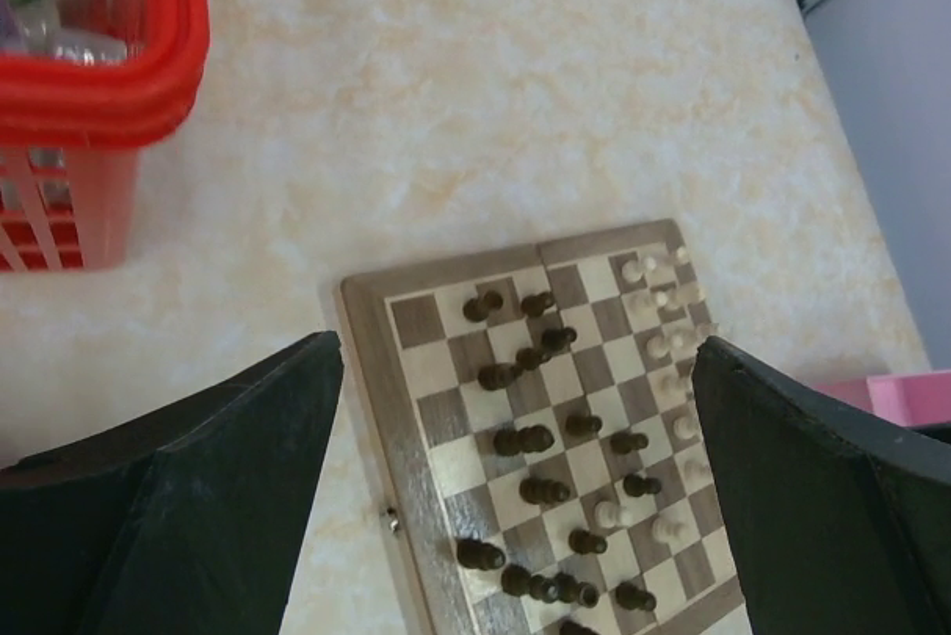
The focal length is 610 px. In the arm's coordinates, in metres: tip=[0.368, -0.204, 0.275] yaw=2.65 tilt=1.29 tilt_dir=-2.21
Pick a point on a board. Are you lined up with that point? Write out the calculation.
Board: pixel (419, 351)
Where the gripper would land, going straight down: (317, 451)
Offset right in the picture ≈ 0.051 m
Offset up in the picture ≈ 0.060 m
Picture right, in the arm's axes = (cos(yaw), sin(yaw)) = (cos(2.65), sin(2.65)) = (-0.882, 0.472)
Picture up, in the arm's axes = (-sin(yaw), cos(yaw)) = (-0.472, -0.882)
Move = offset right × picture right + offset up × picture up = 0.051 × (-0.882, 0.472) + 0.060 × (-0.472, -0.882) = (-0.073, -0.029) m
Goal = tip + move = (0.368, -0.204) + (-0.073, -0.029) = (0.295, -0.233) m
Distance to move = √((-0.073)² + (-0.029)²) = 0.079 m
Lined up (within 0.02 m)? 0.079 ≥ 0.02, so no
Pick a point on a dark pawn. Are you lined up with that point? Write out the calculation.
Dark pawn: pixel (489, 303)
Where the gripper would land, going straight down: (317, 451)
Offset right in the picture ≈ 0.086 m
Offset up in the picture ≈ 0.091 m
Picture right, in the arm's axes = (cos(yaw), sin(yaw)) = (cos(2.65), sin(2.65)) = (-0.882, 0.472)
Picture up, in the arm's axes = (-sin(yaw), cos(yaw)) = (-0.472, -0.882)
Move = offset right × picture right + offset up × picture up = 0.086 × (-0.882, 0.472) + 0.091 × (-0.472, -0.882) = (-0.119, -0.040) m
Goal = tip + move = (0.368, -0.204) + (-0.119, -0.040) = (0.249, -0.244) m
Distance to move = √((-0.119)² + (-0.040)²) = 0.126 m
Lined up (within 0.02 m)? 0.126 ≥ 0.02, so no
